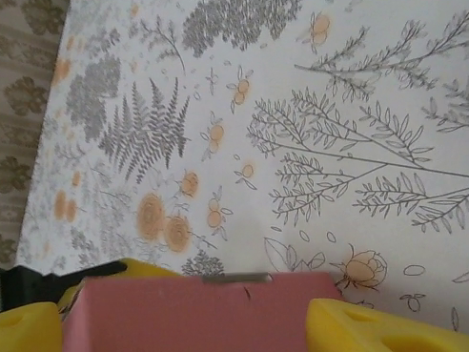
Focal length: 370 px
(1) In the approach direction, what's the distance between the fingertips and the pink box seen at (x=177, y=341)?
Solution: 0.013 m
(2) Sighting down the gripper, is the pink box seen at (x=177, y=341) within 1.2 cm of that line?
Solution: No
